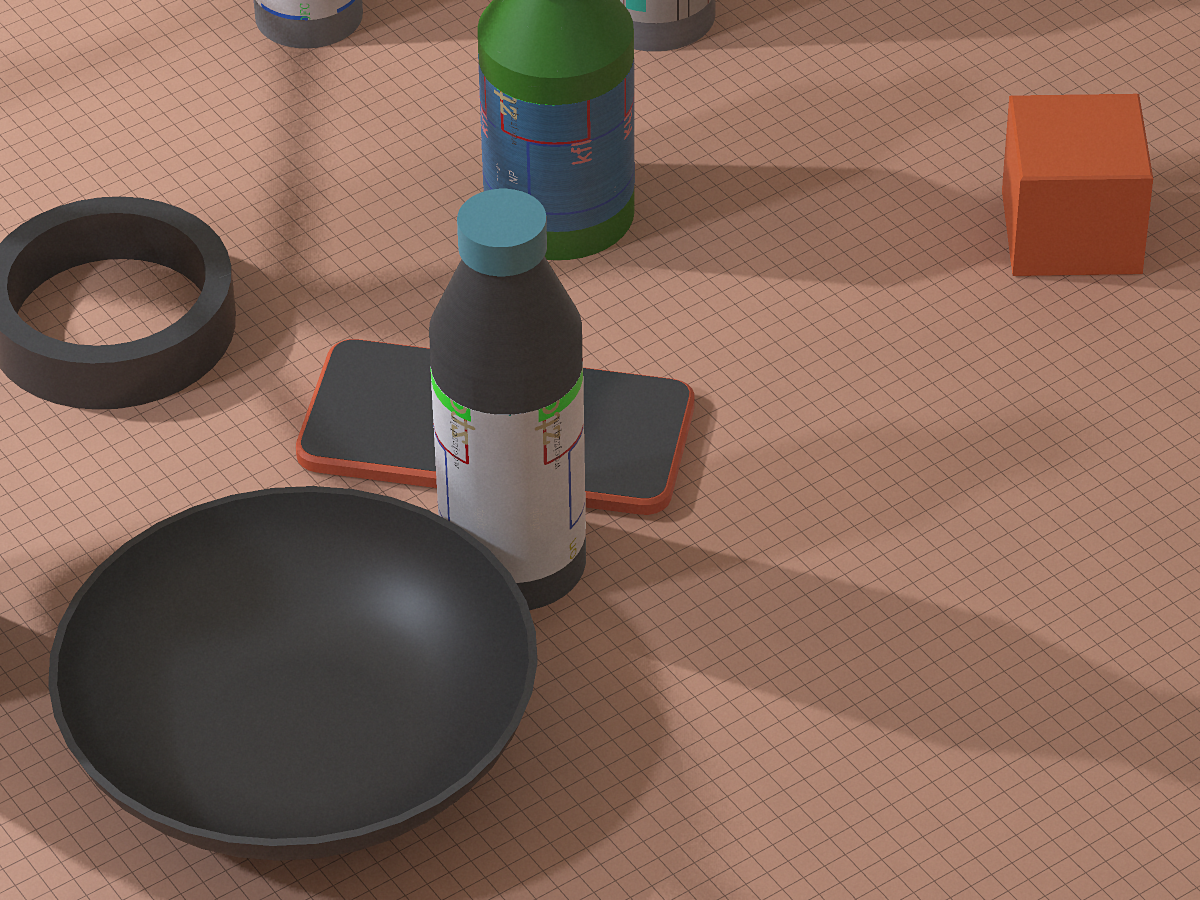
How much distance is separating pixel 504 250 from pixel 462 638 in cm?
15.3

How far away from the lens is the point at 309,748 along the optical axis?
55.39 inches

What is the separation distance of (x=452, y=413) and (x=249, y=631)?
115 mm

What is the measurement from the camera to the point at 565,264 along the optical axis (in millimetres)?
1592

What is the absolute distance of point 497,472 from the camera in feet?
4.624

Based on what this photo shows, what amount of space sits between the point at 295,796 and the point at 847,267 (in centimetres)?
34.1

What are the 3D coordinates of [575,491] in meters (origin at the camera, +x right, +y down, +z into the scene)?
(-0.009, 0.015, 1.435)

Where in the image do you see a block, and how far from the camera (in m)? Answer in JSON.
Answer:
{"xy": [1076, 184], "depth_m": 1.551}

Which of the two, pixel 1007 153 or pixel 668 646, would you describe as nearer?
pixel 668 646

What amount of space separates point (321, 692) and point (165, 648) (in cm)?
5.8

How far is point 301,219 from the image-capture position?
1.613 metres

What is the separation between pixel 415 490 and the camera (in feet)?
4.931

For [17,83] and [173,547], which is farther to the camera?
[17,83]

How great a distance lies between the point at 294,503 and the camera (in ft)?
4.745

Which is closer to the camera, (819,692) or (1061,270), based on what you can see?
(819,692)

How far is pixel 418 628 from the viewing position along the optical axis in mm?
1437

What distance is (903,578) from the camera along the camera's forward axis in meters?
1.468

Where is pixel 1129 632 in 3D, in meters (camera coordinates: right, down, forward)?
(0.189, 0.065, 1.448)
